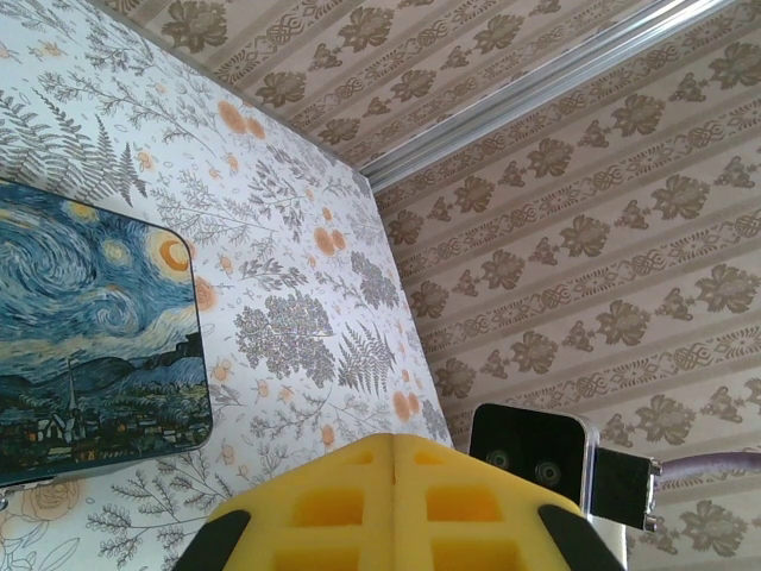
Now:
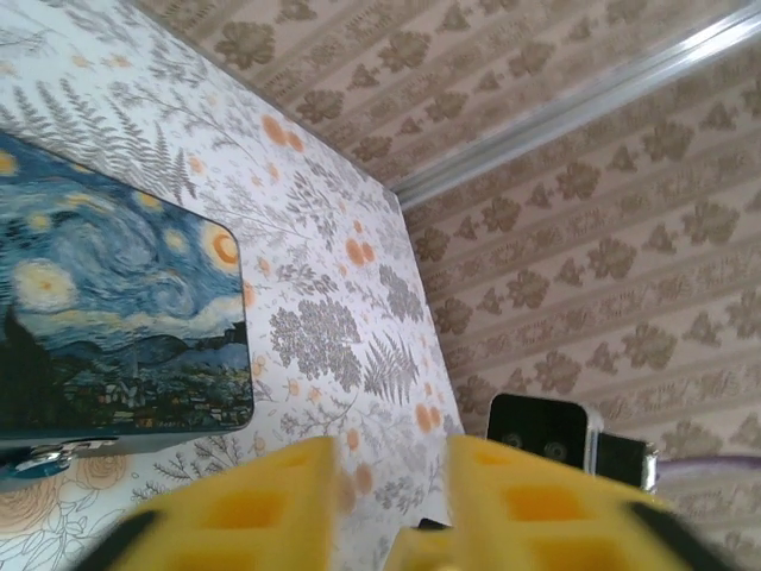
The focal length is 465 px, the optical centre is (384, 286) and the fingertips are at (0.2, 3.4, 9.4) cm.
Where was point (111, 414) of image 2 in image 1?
[44, 452]
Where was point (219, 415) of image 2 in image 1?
[173, 437]
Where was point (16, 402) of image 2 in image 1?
out of view
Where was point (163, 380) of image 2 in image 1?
[106, 406]
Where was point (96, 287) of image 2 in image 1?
[21, 313]
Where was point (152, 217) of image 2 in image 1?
[86, 228]
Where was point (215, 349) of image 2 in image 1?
[166, 365]
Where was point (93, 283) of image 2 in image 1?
[17, 309]
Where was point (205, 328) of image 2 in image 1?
[153, 345]
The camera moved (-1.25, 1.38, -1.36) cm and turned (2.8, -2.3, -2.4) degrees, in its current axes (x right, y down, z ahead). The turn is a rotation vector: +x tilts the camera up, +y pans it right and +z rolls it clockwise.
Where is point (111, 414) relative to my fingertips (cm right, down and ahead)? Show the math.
In image 1: (44, 452)
Lens distortion: small
With the camera's turn undone = (44, 452) rotated by (-2.8, 2.3, 2.4) degrees = (59, 459)
Shift in x = 59 - 111 = -52 px
Pixels from centre = 59 - 384 = -325 px
Depth = (focal length * move right - pixels from centre * move ahead) / shift = (465 * (-1.25) - (-325) * (-1.36)) / (-52) = (-581.25 - 442) / (-52) = -1023.25 / (-52) = 19.7 cm
Right of the camera ≈ -11.8 cm
Down from the camera ≈ 5.5 cm
Offset = (right, down, depth) - fingertips = (-11.8, 5.5, 19.7) - (0.2, 3.4, 9.4) = (-12.0, 2.1, 10.3) cm
Between the fingers? no
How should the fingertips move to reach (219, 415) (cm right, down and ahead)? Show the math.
In image 1: (173, 437)
Lens distortion: small
With the camera's turn undone = (173, 437) rotated by (-2.8, 2.3, 2.4) degrees = (185, 451)
Shift in y = 451 - 415 = 36 px
Pixels from centre = 451 - 286 = 165 px
Depth = (focal length * move down - pixels from centre * move ahead) / shift = (465 * 1.38 - 165 * (-1.36)) / 36 = (641.7 - (-224.4)) / 36 = 866.1 / 36 = 24.1 cm
Right of the camera = (x - centre x) * depth / focal length = (219 - 384) * 24.1 / 465 = -8.6 cm
Down from the camera = (y - centre y) * depth / focal length = (415 - 286) * 24.1 / 465 = 6.7 cm
Offset = (right, down, depth) - fingertips = (-8.6, 6.7, 24.1) - (0.2, 3.4, 9.4) = (-8.8, 3.3, 14.7) cm
Between the fingers? no
